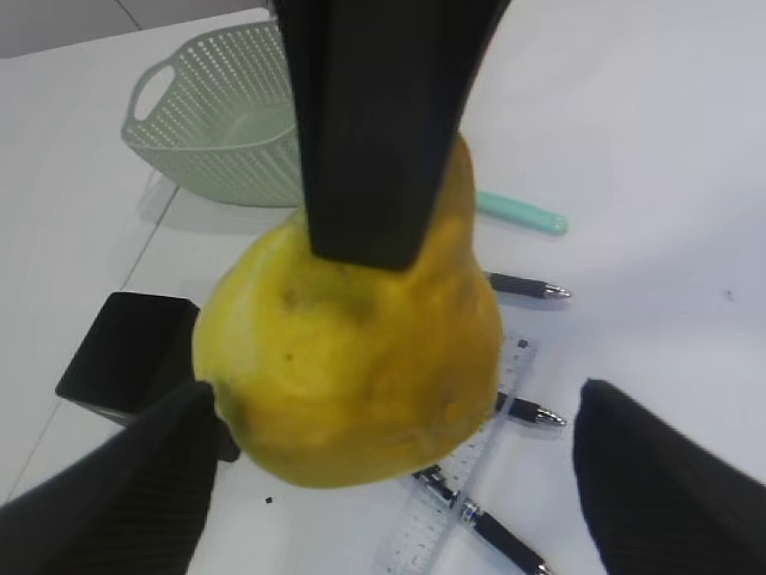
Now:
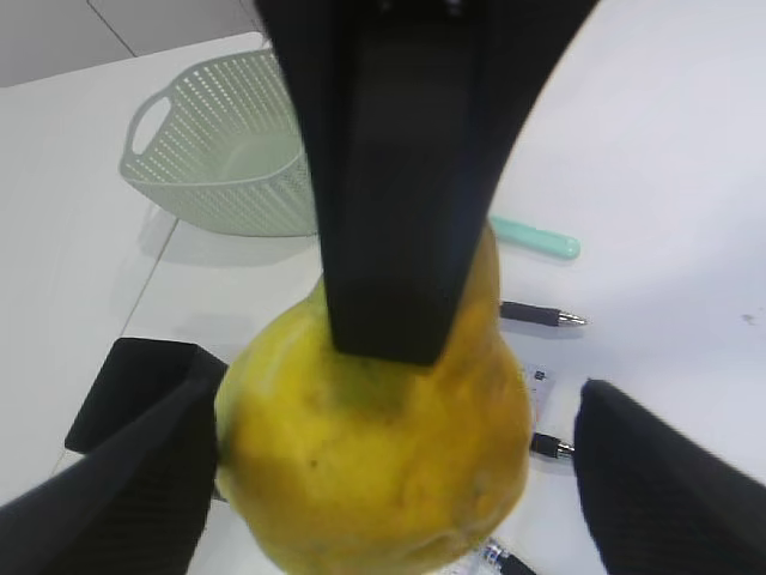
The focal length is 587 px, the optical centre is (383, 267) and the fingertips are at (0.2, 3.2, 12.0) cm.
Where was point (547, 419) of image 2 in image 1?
[528, 385]
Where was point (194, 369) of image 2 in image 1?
[185, 324]
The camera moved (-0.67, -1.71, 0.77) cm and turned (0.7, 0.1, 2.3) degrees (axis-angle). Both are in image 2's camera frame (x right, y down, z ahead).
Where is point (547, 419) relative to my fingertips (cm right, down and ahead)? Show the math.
In image 1: (528, 385)
Lens distortion: small
Corrected for the turn = (528, 385) rotated by (-0.7, -0.1, -2.3) degrees = (532, 387)
Parallax in y = 387 - 419 = -32 px
Pixels from centre = 387 - 267 = 120 px
Depth = (focal length * move down - pixels from centre * move ahead) / parallax = (587 * (-1.71) - 120 * 0.77) / (-32) = (-1003.77 - 92.4) / (-32) = -1096.17 / (-32) = 34.3 cm
Right of the camera = (x - centre x) * depth / focal length = (547 - 383) * 34.3 / 587 = 9.6 cm
Down from the camera = (y - centre y) * depth / focal length = (419 - 267) * 34.3 / 587 = 8.9 cm
Offset = (right, down, depth) - fingertips = (9.6, 8.9, 34.3) - (0.2, 3.2, 12.0) = (9.4, 5.7, 22.3) cm
Would closing now pinch that exact spot? no
